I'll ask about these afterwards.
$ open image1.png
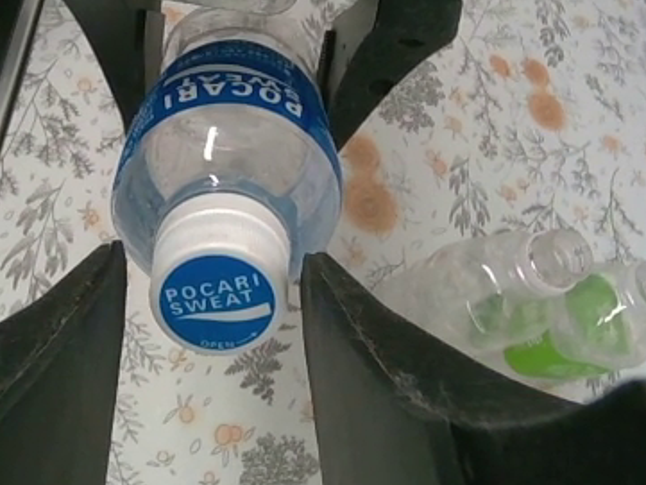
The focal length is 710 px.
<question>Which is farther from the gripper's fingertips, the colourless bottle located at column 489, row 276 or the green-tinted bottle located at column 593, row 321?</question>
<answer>green-tinted bottle</answer>
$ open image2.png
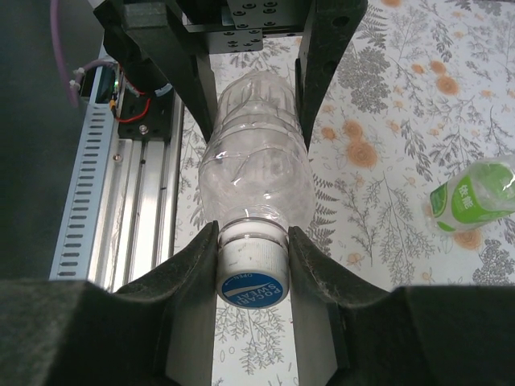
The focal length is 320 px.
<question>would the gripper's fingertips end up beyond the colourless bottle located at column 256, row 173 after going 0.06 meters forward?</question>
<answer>yes</answer>
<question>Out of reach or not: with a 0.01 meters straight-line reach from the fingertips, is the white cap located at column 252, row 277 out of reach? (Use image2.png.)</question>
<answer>yes</answer>
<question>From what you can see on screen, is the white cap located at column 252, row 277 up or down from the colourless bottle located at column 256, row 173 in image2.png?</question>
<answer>down</answer>
